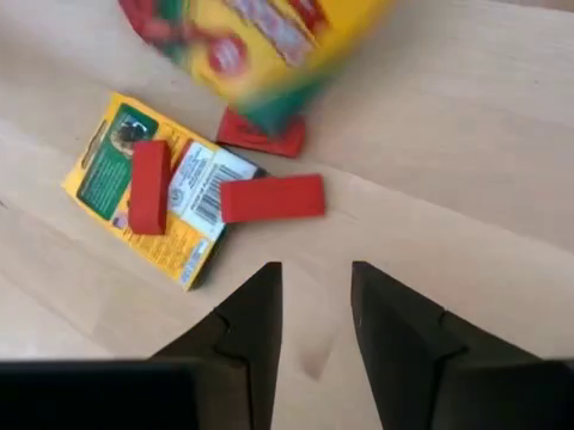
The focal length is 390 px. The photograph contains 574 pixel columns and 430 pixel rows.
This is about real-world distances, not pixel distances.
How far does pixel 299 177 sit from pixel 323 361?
0.086m

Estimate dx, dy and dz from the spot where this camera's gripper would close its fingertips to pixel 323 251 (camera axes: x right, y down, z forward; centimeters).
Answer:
(0.8, -0.1, 7.6)

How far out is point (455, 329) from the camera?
68 millimetres

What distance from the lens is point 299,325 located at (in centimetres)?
18.5

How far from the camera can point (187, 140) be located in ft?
0.670

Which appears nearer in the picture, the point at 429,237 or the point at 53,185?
the point at 429,237

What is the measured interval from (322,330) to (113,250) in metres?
0.133

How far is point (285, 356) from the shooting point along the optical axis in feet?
0.610

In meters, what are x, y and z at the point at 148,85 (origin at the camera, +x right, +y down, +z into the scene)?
(-0.084, -0.079, 0.234)

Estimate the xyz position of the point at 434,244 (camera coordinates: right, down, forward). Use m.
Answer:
(0.064, 0.013, 0.169)

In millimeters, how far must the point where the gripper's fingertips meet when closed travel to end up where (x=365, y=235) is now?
76

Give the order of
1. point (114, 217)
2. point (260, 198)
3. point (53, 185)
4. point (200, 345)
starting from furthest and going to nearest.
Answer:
point (53, 185)
point (114, 217)
point (260, 198)
point (200, 345)

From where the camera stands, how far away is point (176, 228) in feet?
0.656

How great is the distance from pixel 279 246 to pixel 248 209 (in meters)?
0.025

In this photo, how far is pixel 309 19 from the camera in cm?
16.7

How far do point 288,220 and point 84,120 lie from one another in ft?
0.517

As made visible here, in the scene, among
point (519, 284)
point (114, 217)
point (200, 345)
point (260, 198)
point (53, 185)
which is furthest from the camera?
point (53, 185)

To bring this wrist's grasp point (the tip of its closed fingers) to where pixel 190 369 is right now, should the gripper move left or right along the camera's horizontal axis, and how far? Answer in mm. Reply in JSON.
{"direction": "left", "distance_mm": 19}

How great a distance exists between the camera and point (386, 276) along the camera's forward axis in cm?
9.4

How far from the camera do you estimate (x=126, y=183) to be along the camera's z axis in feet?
0.705

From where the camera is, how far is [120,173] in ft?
0.714

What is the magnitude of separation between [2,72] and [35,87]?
40 millimetres

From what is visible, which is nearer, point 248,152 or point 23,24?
point 248,152

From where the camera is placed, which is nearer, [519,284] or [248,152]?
[519,284]

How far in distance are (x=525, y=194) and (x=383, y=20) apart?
0.342 ft

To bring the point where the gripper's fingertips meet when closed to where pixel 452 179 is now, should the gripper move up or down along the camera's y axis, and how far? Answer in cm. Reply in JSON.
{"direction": "up", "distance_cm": 3.3}

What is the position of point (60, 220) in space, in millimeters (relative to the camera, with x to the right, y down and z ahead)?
(-145, 3, 247)
